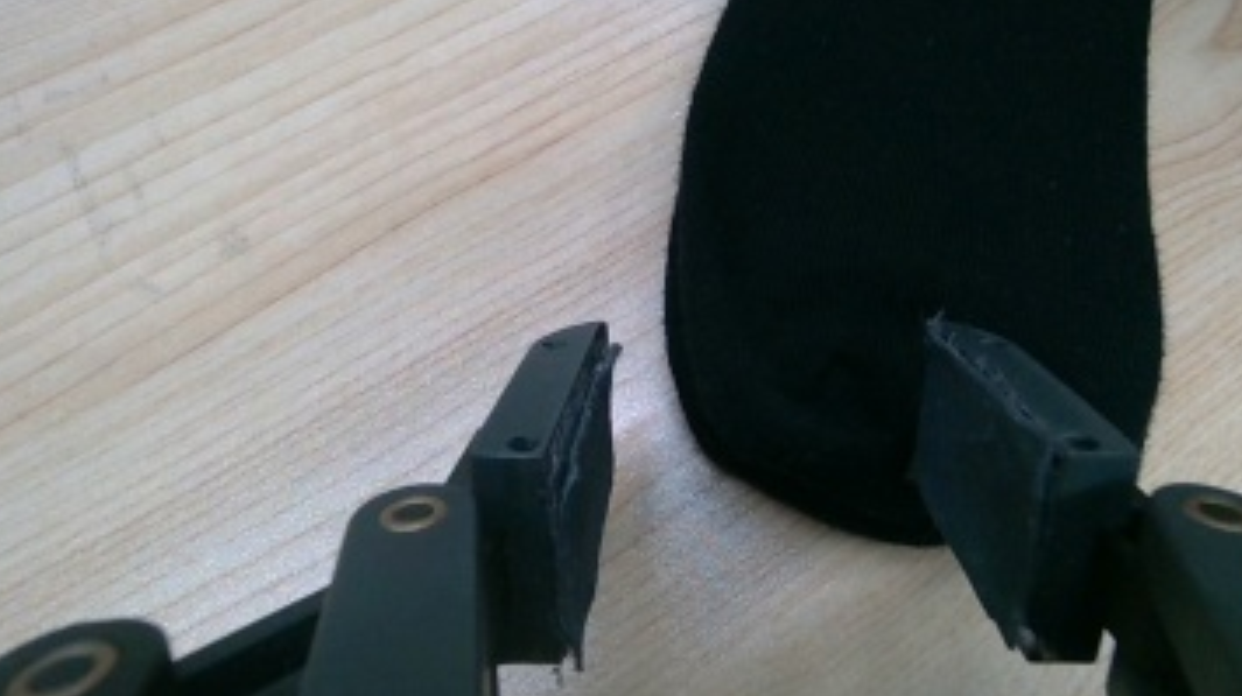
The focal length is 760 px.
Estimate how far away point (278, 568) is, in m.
0.12
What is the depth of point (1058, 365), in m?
0.11
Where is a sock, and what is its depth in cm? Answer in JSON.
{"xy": [914, 162], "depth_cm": 13.2}
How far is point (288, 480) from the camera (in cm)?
12.2
